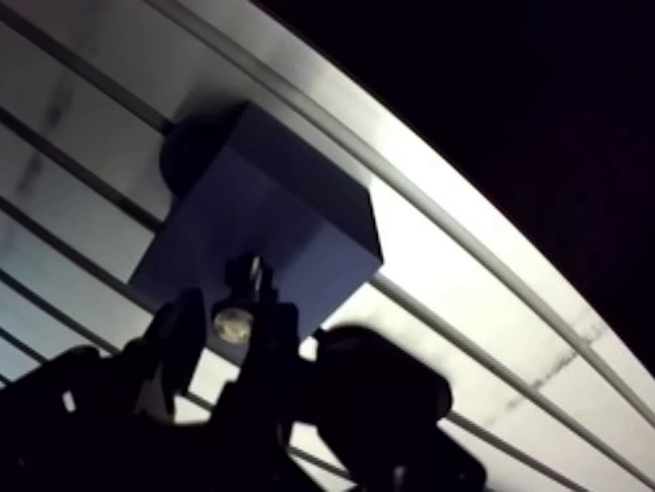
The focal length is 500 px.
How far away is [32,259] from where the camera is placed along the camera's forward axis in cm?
26.9

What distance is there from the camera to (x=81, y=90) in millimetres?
223

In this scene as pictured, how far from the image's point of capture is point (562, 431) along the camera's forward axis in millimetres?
350

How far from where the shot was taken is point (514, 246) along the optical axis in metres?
0.269

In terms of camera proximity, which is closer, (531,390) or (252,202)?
(252,202)

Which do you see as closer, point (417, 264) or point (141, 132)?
point (141, 132)

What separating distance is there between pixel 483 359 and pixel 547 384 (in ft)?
0.188

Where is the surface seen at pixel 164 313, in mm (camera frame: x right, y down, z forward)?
(-54, 22, 158)

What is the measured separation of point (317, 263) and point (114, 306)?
0.160m

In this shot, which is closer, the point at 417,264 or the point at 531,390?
the point at 417,264

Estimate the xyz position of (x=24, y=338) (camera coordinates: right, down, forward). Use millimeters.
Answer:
(-211, 63, 299)

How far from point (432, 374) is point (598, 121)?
109.3 cm

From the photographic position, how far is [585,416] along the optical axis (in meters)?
0.343

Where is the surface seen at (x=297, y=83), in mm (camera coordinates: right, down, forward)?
(-14, -76, 226)

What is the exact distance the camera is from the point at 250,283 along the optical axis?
182 mm

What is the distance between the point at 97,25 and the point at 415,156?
0.170 m

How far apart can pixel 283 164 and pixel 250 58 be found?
0.069m

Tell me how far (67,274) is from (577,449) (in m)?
0.413

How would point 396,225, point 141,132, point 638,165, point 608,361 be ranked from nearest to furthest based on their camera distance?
1. point 141,132
2. point 396,225
3. point 608,361
4. point 638,165

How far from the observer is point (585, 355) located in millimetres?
322

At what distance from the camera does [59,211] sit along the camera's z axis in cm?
25.4

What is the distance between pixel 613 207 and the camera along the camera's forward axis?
4.034 ft

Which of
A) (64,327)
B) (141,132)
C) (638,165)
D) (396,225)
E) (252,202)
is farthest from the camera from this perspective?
(638,165)
